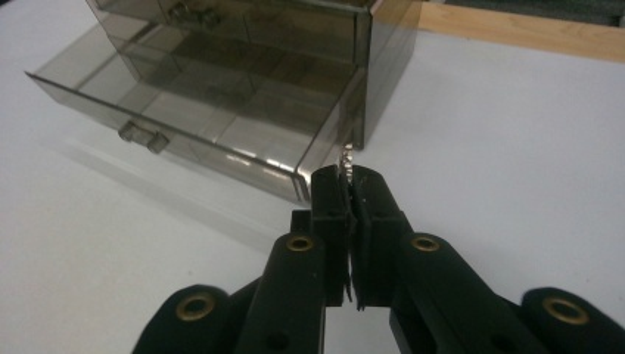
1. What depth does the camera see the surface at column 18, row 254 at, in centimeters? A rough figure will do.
about 21 centimeters
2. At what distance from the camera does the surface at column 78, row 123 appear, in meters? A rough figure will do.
about 0.29 meters
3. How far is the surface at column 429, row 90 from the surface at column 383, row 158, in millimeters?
about 85 millimeters
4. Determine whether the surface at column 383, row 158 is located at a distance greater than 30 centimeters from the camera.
no
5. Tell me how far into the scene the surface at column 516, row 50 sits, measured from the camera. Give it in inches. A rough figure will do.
about 11 inches
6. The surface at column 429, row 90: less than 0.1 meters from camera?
no
